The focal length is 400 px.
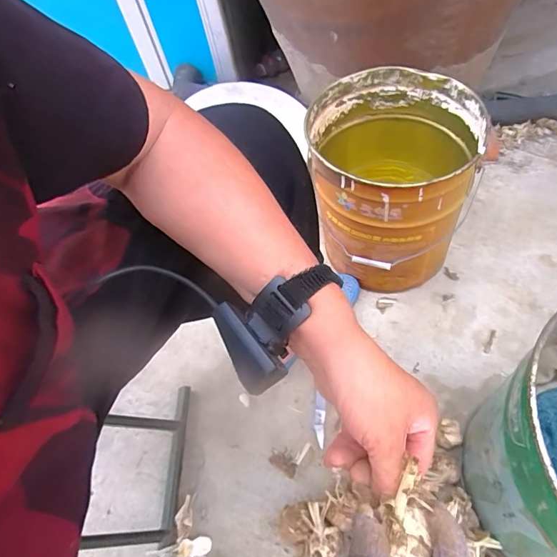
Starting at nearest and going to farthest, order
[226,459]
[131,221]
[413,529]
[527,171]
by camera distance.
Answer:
[413,529]
[131,221]
[226,459]
[527,171]

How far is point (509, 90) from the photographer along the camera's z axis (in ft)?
3.532

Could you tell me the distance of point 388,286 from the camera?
80.1cm

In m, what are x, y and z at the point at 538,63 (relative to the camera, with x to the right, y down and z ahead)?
(0.755, -0.629, 1.039)

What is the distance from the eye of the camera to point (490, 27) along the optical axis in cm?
75.2

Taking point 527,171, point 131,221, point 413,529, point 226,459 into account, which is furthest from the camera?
point 527,171

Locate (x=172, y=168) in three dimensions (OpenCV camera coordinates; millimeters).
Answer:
(-75, -80, 298)

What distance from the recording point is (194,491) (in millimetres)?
709

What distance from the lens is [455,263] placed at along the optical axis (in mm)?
839

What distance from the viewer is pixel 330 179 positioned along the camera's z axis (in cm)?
62.1

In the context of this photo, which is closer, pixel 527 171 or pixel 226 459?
pixel 226 459

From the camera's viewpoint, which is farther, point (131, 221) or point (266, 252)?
point (131, 221)

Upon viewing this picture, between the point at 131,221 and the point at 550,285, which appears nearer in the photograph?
the point at 131,221

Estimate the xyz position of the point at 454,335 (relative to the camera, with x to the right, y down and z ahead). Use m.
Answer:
(0.348, 0.112, 0.759)

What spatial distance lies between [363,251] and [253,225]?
46.1 centimetres

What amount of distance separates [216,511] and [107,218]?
20.89 inches

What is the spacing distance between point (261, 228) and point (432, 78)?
58.9 centimetres

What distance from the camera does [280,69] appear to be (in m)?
1.387

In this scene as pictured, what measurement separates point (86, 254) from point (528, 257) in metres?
0.837

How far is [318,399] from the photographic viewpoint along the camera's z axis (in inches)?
29.35

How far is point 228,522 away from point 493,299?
2.059ft

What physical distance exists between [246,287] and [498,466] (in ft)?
1.183

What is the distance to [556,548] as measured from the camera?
34.3cm
